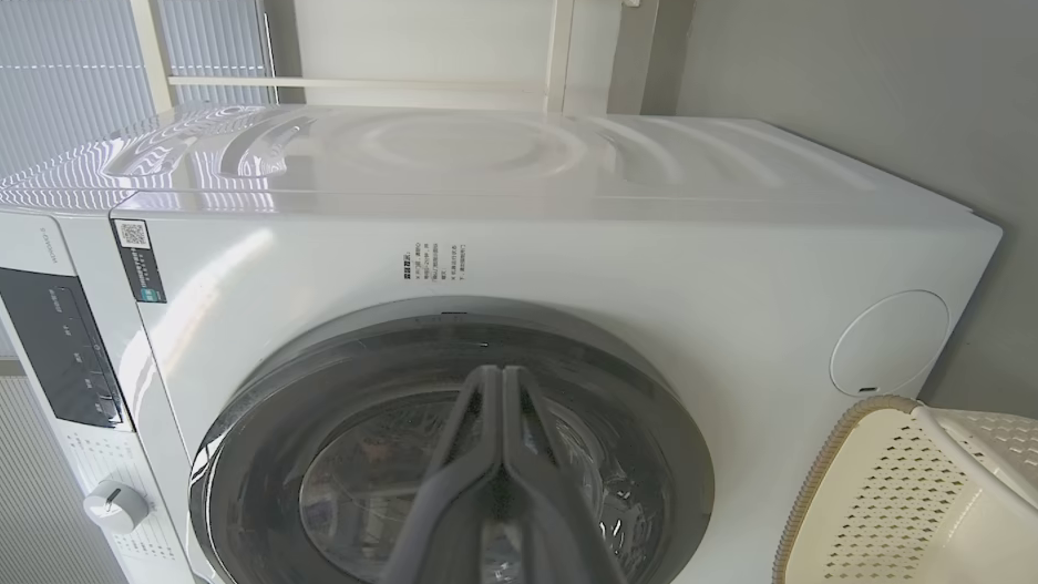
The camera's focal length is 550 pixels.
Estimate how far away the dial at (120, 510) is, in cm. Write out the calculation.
Physical size ≈ 5.2 cm
Endpoints: (96, 486), (137, 527)
Size in the image = √((137 - 96)² + (527 - 486)²) = 58 px
Distance from the camera = focal length · physical size / size in the image = 550 · 5.2 / 58 = 49.3 cm
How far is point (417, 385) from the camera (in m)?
0.409
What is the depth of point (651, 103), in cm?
94.6
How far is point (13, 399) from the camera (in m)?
1.318
